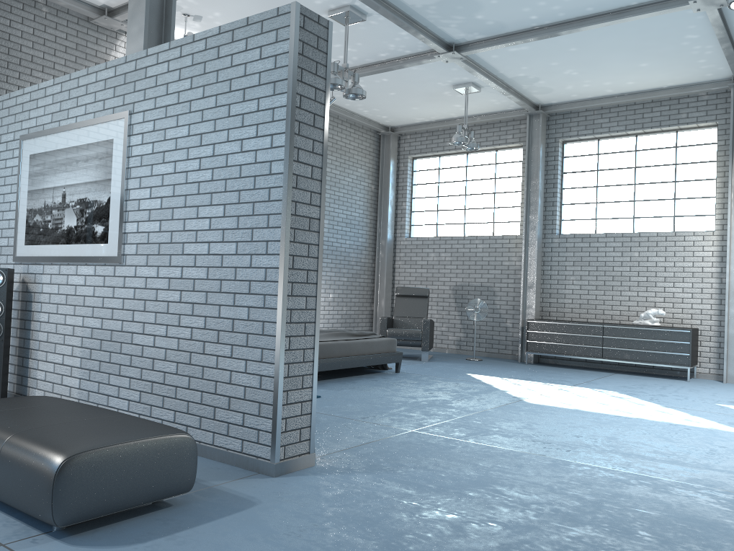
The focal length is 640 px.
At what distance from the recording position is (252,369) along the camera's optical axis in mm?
3451

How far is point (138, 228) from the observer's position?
4.13 meters

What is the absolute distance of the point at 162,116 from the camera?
4033mm

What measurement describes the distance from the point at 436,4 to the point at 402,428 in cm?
443

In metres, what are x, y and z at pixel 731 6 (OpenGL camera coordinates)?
(2.62, 1.93, -4.60)

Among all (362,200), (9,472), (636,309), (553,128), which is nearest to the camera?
(9,472)

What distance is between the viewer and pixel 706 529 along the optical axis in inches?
110

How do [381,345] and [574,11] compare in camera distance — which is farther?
[381,345]

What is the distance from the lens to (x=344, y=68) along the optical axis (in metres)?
6.92

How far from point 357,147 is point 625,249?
15.6ft

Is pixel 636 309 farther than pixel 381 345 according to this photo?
Yes

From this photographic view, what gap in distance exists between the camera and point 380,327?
9.54m

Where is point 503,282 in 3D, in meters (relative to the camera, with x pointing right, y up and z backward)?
(2.23, -0.11, -10.45)

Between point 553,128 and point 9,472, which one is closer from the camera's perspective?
point 9,472

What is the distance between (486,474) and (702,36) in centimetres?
609

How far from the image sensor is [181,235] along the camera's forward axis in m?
3.86

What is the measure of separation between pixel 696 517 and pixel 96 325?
147 inches

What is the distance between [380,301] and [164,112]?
7.89 m

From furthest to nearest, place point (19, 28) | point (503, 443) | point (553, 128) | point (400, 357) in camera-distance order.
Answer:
point (553, 128) → point (400, 357) → point (19, 28) → point (503, 443)

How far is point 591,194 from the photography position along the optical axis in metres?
9.86

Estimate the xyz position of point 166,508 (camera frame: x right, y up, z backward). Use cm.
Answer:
(-87, -101, -278)

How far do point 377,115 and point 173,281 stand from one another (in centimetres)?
767

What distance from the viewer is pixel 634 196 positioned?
947 centimetres
